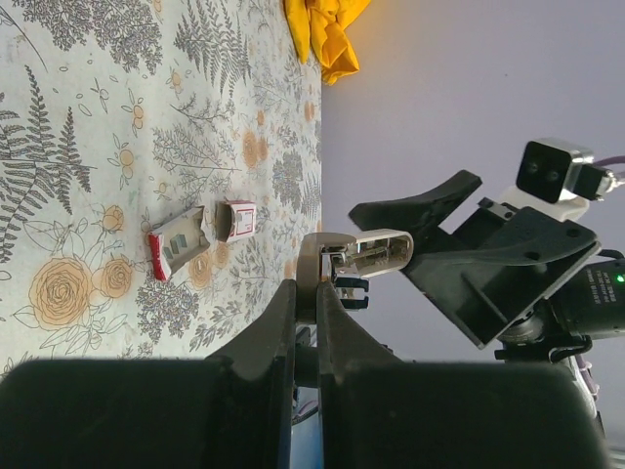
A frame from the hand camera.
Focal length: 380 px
Could you work out the distance between the point at (207, 59) and the point at (353, 150)? Give it in cm. Answer: 53.8 cm
Which one is more distant from the lens: the point at (353, 150) or the point at (207, 59)? Answer: the point at (353, 150)
What is the distance between the camera and the point at (324, 296)? Give it in cm. Answer: 12.1 cm
what is distance between the point at (578, 63) and the point at (476, 331)
Give it in cm. Answer: 76.6 cm
Find out if the point at (476, 331) is farther than 10 cm from the camera
Yes or no? Answer: yes
